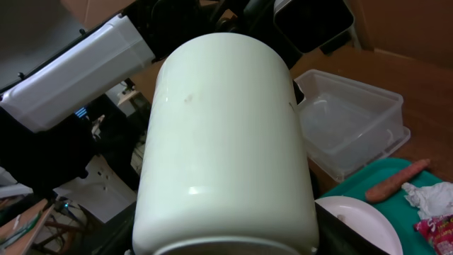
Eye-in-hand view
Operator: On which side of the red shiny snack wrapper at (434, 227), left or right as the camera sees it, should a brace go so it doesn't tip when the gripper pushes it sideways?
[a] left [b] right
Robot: b
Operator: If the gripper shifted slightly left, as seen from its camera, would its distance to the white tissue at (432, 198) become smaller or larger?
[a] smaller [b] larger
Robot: b
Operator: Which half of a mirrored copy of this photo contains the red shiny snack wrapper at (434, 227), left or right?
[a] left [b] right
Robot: a
